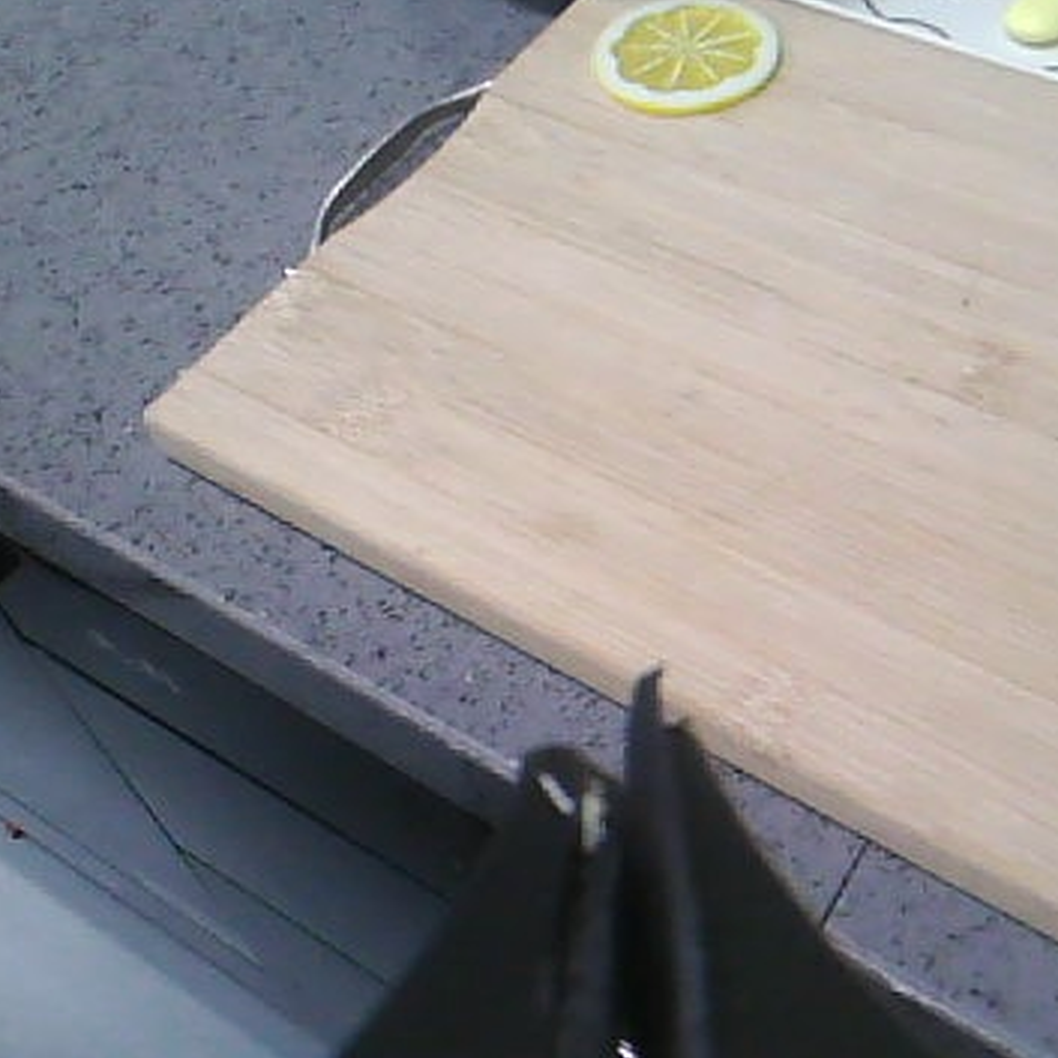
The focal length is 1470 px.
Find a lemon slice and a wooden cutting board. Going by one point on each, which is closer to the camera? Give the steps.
Lemon slice: pixel (681, 52), depth ≈ 46.6 cm
Wooden cutting board: pixel (1050, 463), depth ≈ 35.8 cm
Comparison: 35.8 < 46.6
Closer: wooden cutting board
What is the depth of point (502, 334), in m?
0.401
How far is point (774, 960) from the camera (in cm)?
8.1
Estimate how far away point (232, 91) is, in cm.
50.5
